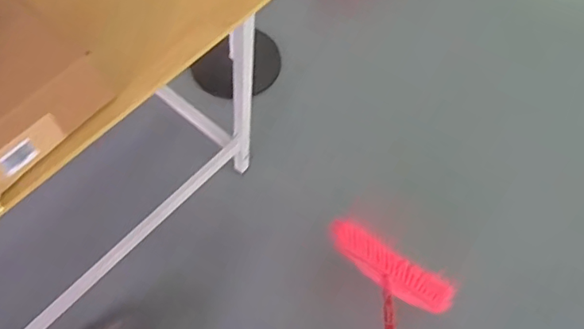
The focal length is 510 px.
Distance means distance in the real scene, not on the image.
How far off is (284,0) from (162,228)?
111.8 centimetres

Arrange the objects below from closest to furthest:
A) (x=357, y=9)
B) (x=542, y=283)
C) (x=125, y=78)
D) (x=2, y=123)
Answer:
1. (x=2, y=123)
2. (x=125, y=78)
3. (x=542, y=283)
4. (x=357, y=9)

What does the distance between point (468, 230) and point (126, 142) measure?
1.34 m

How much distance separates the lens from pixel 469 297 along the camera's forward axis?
2.00 metres

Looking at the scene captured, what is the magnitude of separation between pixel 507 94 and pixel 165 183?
1371 mm

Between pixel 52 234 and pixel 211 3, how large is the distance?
971 mm

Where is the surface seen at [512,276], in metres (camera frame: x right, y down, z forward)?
(0.778, 0.404, 1.939)

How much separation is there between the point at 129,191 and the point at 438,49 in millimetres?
1386

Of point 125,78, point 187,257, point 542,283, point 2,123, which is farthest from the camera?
point 542,283

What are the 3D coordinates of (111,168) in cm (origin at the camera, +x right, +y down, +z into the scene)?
(-54.7, 1.1, 149.4)

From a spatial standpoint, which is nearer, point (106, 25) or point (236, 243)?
point (106, 25)

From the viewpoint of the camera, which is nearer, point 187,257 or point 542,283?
point 187,257

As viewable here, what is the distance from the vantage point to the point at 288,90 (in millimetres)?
2220

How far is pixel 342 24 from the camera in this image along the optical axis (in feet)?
7.12

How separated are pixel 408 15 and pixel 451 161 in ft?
2.05

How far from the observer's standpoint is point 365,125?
7.513 feet

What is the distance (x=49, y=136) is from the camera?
70.6cm

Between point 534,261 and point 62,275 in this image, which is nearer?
point 62,275

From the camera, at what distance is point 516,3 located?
6.997ft

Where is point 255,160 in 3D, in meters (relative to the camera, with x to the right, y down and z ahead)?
(-0.116, -0.011, 1.544)

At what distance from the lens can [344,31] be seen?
2.18 meters

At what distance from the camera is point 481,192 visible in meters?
2.08

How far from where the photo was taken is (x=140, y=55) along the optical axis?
2.644 ft
